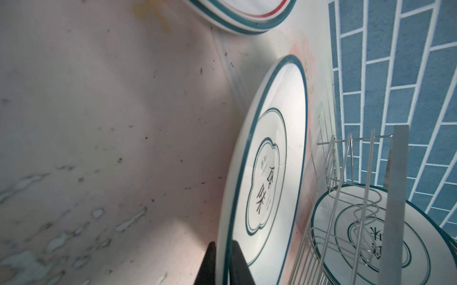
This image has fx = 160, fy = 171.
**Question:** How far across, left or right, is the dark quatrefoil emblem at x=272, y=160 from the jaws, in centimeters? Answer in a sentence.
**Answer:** The arm's lateral step to align the jaws with the dark quatrefoil emblem at x=272, y=160 is 5.1cm right.

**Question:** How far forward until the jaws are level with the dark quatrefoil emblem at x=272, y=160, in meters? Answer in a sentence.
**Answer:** The fingertips would draw level with the dark quatrefoil emblem at x=272, y=160 after a forward move of 0.079m.

